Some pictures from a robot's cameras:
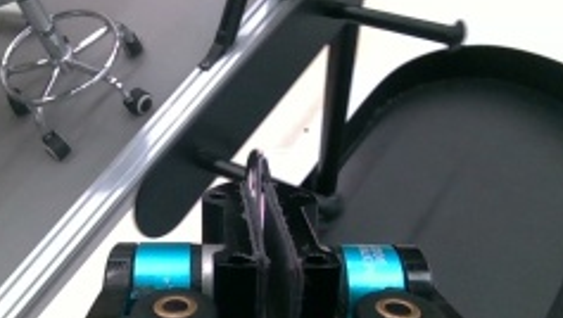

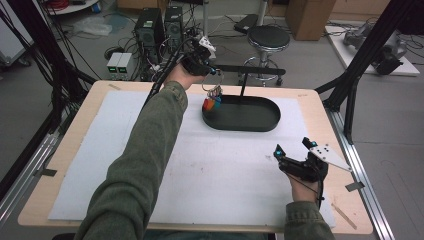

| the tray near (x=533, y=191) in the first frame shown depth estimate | 0.33 meters |
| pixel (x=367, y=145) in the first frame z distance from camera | 0.36 meters |
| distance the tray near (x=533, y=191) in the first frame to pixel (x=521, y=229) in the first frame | 0.03 meters |
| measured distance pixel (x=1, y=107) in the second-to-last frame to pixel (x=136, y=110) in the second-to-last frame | 0.42 meters |
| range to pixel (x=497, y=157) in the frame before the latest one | 0.35 meters |
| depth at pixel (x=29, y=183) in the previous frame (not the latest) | 1.18 meters |
